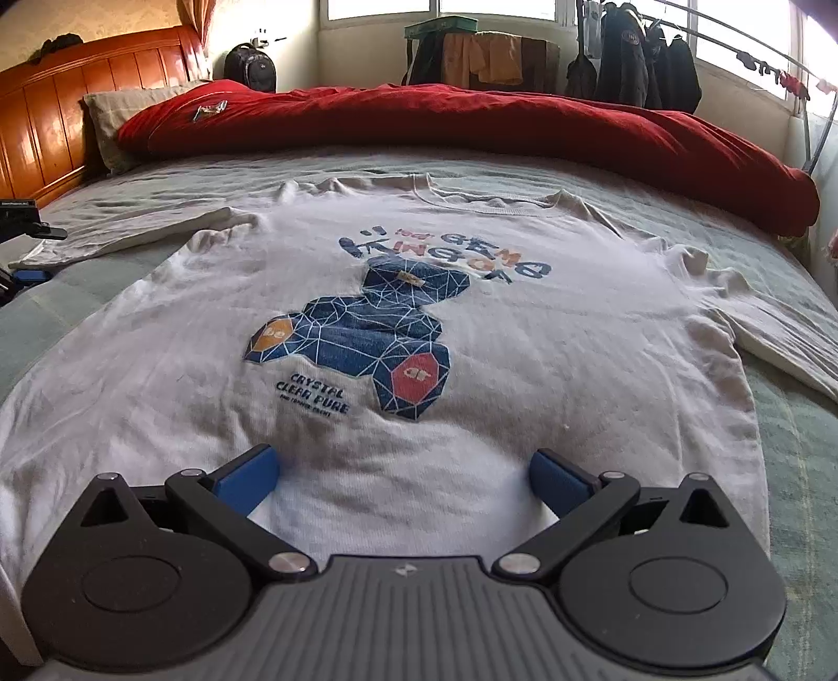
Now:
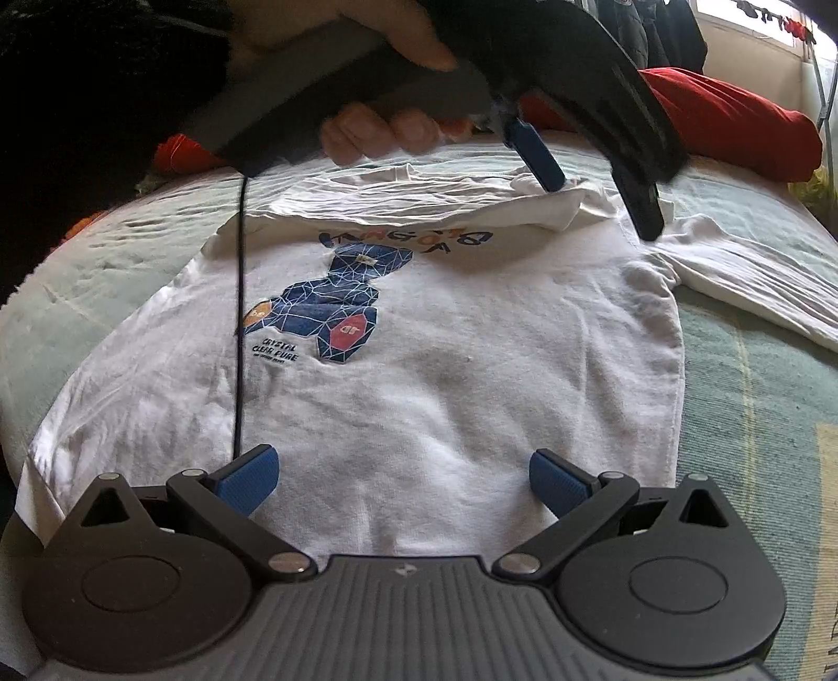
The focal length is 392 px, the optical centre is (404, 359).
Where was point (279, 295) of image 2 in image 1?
[300, 310]
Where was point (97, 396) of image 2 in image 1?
[50, 418]
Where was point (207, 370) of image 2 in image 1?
[209, 408]
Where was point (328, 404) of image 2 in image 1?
[409, 480]
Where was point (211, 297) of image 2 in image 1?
[203, 301]
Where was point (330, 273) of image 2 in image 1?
[366, 289]
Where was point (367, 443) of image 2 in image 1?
[474, 534]
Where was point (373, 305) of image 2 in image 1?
[439, 341]
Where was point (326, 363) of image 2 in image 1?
[391, 419]
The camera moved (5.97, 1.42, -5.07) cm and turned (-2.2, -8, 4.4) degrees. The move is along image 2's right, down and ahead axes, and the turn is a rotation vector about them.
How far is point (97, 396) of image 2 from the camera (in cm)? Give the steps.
Same point in image 1: (50, 418)
Lens distortion: too large to triangulate
Estimated depth ≈ 22.8 cm
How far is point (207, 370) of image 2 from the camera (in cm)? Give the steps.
Same point in image 1: (209, 408)
Lens distortion: too large to triangulate
Estimated depth ≈ 22.1 cm
